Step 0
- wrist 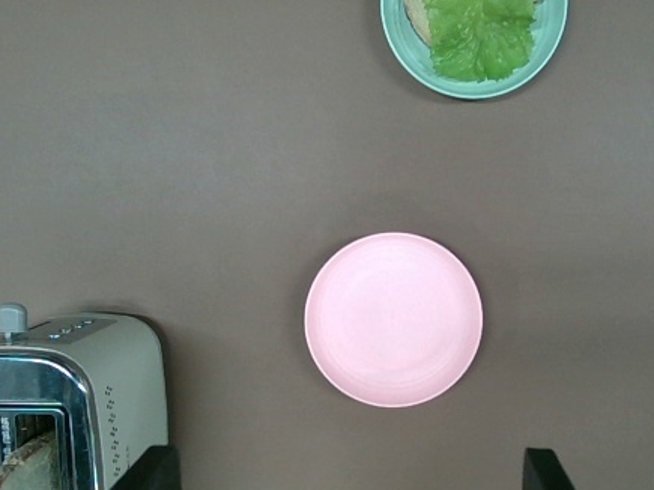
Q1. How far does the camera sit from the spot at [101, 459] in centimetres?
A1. 54.4 cm

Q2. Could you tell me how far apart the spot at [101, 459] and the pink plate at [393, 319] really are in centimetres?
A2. 32.3 cm

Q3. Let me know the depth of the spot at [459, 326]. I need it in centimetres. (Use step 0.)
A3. 65.1 cm

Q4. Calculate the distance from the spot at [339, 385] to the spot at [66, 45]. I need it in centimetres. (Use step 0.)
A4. 48.2 cm

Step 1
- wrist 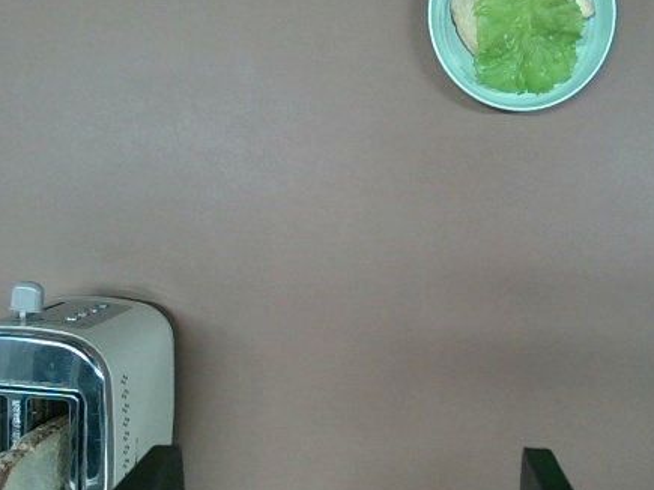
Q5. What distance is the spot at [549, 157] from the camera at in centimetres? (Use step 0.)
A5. 63.1 cm

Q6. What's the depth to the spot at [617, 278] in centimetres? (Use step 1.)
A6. 63.0 cm

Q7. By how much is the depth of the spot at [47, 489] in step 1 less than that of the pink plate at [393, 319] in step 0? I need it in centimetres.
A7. 14.0 cm

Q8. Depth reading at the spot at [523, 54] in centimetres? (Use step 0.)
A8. 60.4 cm

